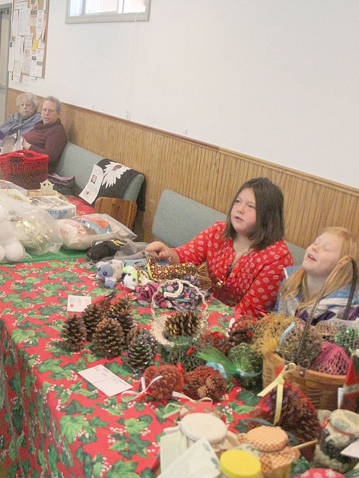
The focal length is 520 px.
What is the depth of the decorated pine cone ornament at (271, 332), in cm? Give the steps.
Edges: (285, 314), (260, 354)
True size ~ 12.5 cm
Size in pixels = sqrt((285 - 260)**2 + (354 - 314)**2) = 47 px
Distance = focal length * true size / size in pixels = 520 * 12.5 / 47 = 138.3 cm
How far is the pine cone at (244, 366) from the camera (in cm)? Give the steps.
Edges: (245, 342), (245, 388)
True size ~ 12.5 cm
Size in pixels = 388 - 342 = 46 px
Distance = focal length * true size / size in pixels = 520 * 12.5 / 46 = 141.3 cm
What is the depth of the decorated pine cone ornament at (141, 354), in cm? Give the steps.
Edges: (141, 331), (141, 372)
True size ~ 11.5 cm
Size in pixels = 372 - 331 = 41 px
Distance = focal length * true size / size in pixels = 520 * 11.5 / 41 = 145.9 cm
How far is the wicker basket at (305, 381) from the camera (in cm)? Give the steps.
Edges: (263, 359), (343, 385)
True size ~ 19.6 cm
Size in pixels = sqrt((343 - 263)**2 + (385 - 359)**2) = 84 px
Distance = focal length * true size / size in pixels = 520 * 19.6 / 84 = 121.3 cm
